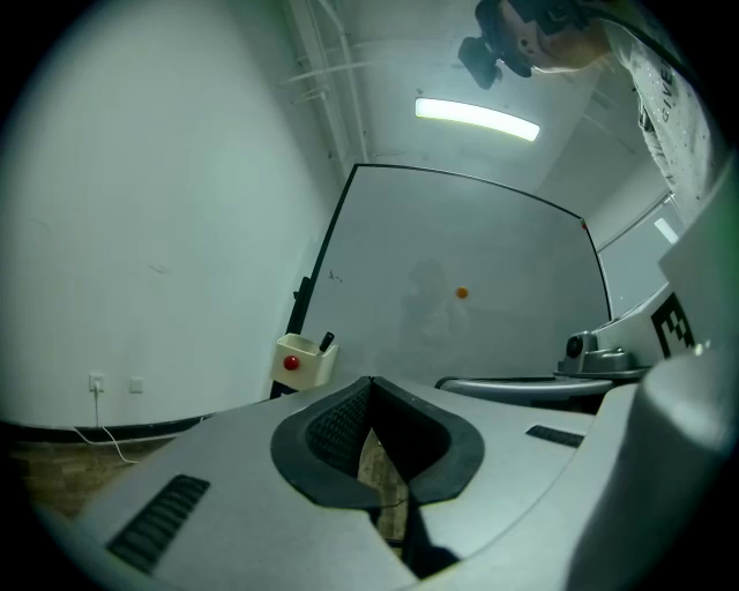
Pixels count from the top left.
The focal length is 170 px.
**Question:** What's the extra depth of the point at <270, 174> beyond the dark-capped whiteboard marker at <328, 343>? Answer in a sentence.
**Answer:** The difference in camera distance, the point at <270, 174> minus the dark-capped whiteboard marker at <328, 343>, is 1.060m.

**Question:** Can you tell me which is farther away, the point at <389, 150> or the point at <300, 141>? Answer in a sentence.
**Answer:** Between the point at <389, 150> and the point at <300, 141>, the one lying at greater depth is the point at <389, 150>.

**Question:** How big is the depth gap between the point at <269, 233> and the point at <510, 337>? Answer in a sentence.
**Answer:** The point at <269, 233> is farther from the camera than the point at <510, 337> by 1.183m.

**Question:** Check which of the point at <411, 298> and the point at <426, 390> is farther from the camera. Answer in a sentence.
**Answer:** Of the two, the point at <411, 298> and the point at <426, 390>, the farther is the point at <411, 298>.

